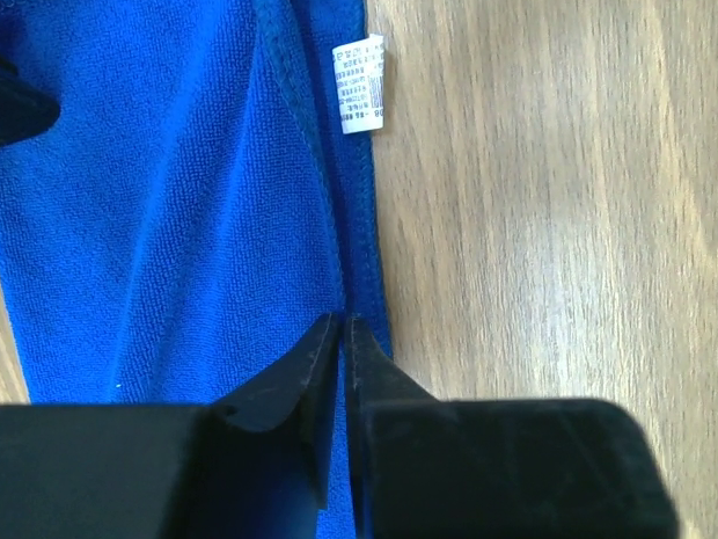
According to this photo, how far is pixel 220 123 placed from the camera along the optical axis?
14.4 cm

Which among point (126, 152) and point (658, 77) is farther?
point (126, 152)

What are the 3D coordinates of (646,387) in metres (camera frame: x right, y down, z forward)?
(0.096, 0.040, 0.150)

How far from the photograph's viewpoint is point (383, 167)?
0.147m

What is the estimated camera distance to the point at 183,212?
0.492 feet

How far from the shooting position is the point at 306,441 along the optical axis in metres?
0.086

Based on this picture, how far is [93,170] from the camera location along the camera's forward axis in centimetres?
15.6

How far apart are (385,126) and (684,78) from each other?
87mm

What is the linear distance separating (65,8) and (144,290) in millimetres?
95

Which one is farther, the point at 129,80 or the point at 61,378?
the point at 61,378

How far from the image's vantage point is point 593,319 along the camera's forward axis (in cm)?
14.8

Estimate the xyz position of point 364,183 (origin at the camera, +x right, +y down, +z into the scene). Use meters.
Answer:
(0.002, -0.028, 0.147)

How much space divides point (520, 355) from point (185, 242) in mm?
120

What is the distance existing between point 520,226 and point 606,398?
2.63 inches

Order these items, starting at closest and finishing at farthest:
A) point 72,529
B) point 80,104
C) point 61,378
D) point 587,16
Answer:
point 72,529, point 587,16, point 80,104, point 61,378

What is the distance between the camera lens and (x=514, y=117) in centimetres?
13.8

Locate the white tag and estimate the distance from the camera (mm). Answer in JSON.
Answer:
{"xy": [359, 85], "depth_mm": 135}

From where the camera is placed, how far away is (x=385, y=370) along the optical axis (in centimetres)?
9.5
